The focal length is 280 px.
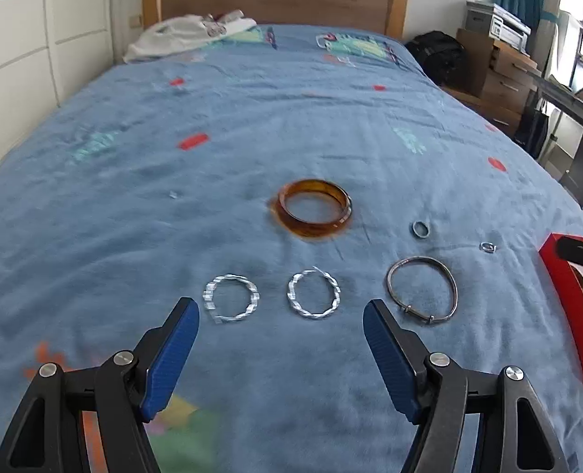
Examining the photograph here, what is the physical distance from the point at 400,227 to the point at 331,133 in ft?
0.679

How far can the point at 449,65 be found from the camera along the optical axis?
1.221 meters

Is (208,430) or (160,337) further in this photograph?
(208,430)

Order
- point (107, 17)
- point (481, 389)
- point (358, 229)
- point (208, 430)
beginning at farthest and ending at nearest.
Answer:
1. point (107, 17)
2. point (358, 229)
3. point (208, 430)
4. point (481, 389)

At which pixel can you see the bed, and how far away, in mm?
(275, 124), 416 mm

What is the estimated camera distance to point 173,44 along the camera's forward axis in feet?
3.019

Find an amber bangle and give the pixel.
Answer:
[315,210]

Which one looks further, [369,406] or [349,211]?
[349,211]

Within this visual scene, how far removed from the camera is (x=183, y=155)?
33.7 centimetres

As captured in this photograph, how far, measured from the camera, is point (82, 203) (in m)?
0.262

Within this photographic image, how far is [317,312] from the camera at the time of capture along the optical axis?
206mm

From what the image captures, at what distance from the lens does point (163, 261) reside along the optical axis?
22.0cm

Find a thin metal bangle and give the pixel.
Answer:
[422, 288]

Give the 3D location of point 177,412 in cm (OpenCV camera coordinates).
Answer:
(-7.1, 11.4, 14.4)

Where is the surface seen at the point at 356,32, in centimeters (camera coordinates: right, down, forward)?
(34.0, -102.5, 111.5)

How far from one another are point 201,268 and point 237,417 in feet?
0.395

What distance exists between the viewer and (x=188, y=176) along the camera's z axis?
0.998 ft

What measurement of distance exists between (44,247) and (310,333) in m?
0.280

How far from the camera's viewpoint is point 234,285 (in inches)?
8.42

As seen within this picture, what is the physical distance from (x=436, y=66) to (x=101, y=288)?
176.1 cm
